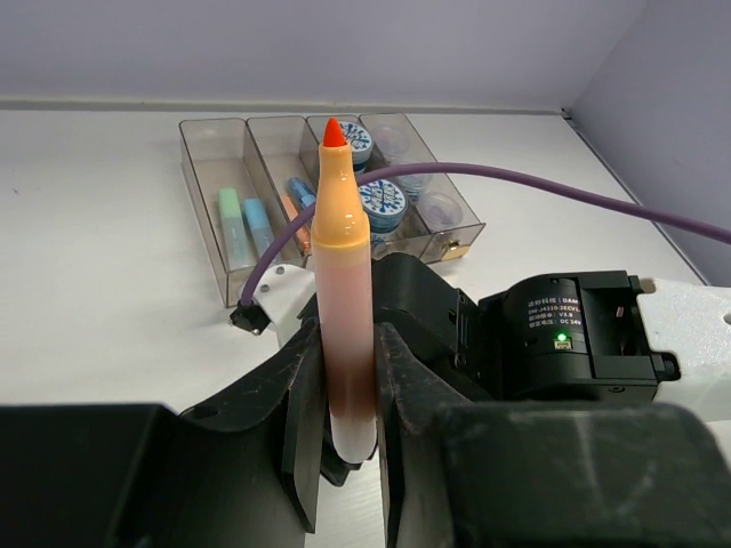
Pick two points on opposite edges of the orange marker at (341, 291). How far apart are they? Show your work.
Real size: about 1.4 cm
Opposite edges: (316, 292), (371, 290)
Apparent size = sqrt((371 - 316)^2 + (292 - 290)^2) = 55 px
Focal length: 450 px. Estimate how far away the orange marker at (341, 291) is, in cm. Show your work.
Depth = focal length * real size / apparent size = 450 * 1.4 / 55 = 11.5 cm
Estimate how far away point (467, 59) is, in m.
0.773
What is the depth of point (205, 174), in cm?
55.6
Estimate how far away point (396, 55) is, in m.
0.718
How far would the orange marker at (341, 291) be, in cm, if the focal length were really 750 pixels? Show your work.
Depth = focal length * real size / apparent size = 750 * 1.4 / 55 = 19.1 cm
